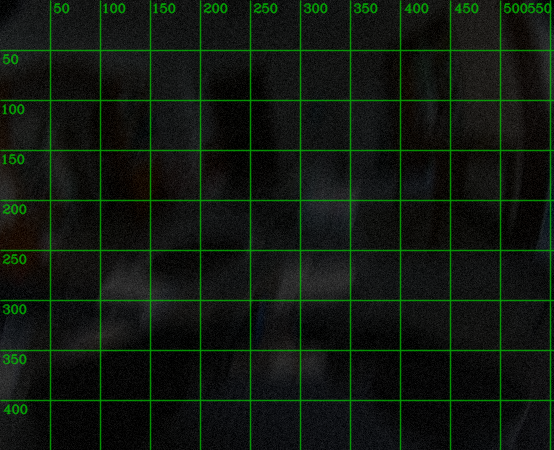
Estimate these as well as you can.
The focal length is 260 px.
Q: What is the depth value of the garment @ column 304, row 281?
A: ~0.16 metres
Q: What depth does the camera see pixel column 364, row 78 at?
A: ~3.58 metres
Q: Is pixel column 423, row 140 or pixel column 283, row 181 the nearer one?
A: pixel column 283, row 181
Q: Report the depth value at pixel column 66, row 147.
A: ~3.34 metres
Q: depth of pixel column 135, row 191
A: ~3.10 metres
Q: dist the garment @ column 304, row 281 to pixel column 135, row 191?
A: ~3.59 metres
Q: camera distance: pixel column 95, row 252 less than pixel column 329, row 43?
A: yep
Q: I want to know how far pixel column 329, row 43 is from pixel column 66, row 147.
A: ~5.08 metres
